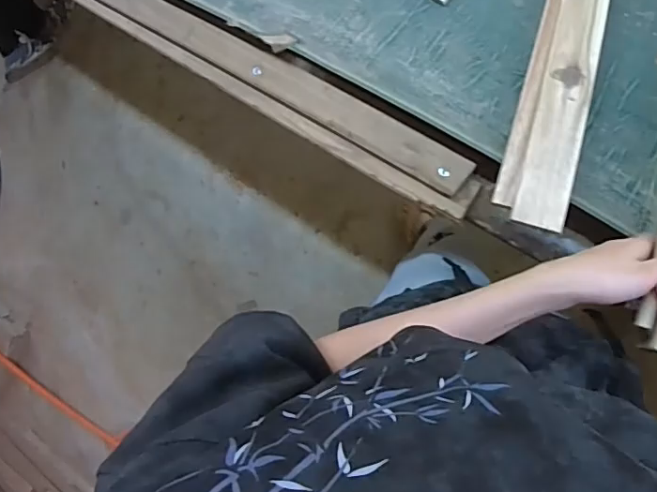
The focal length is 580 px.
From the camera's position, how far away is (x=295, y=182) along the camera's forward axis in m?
1.43

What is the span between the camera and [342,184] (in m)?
1.38

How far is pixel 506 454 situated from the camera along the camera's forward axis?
19.6 centimetres

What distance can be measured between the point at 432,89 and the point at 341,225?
2.797 feet

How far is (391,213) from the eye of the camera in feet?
4.41

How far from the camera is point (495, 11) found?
54.8cm

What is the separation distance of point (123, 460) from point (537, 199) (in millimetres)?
377

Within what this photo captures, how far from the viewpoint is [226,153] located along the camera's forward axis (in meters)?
1.51

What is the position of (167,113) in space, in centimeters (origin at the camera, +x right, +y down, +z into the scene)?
(-47.3, -36.8, 158.6)

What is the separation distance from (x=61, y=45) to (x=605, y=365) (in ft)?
6.08

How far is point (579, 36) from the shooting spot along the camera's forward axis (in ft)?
1.51

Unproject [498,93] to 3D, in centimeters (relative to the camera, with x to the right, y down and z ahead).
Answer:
(16.3, -14.9, 52.9)

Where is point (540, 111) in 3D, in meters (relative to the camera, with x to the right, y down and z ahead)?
(0.181, -0.117, 0.466)

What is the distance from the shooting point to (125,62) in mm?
1612

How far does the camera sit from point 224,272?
4.902 ft
